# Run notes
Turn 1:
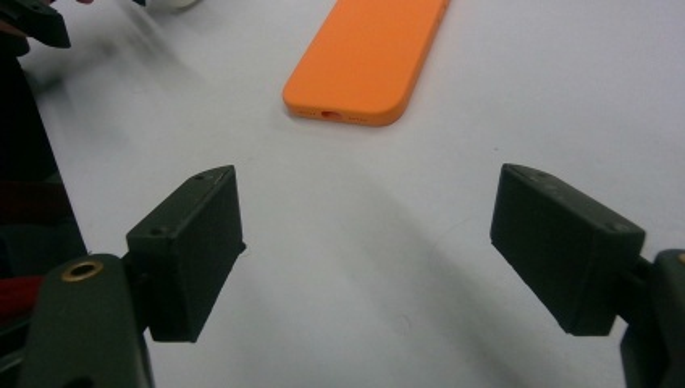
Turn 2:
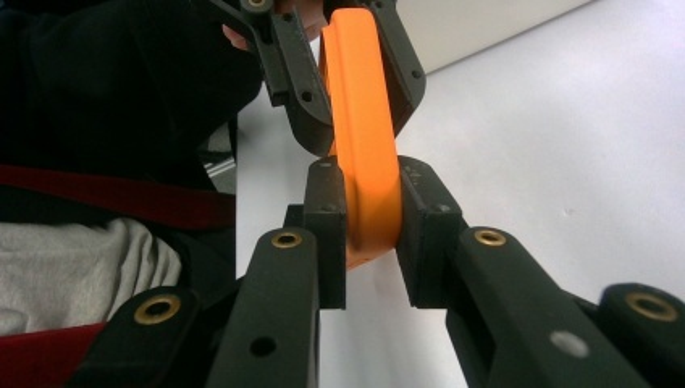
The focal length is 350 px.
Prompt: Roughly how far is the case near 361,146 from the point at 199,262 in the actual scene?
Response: Around 28.4cm

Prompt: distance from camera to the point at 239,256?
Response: Around 30.4cm

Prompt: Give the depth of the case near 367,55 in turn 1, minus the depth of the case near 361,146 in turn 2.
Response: 10.3cm

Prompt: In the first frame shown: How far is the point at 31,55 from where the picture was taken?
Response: Around 37.3cm

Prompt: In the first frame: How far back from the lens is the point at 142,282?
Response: Around 6.7cm

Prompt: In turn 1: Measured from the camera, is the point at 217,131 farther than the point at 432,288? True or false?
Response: True

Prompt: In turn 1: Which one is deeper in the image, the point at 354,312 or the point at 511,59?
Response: The point at 511,59

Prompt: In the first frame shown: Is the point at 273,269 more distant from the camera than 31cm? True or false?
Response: False

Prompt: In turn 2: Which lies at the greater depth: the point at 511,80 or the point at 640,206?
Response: The point at 511,80

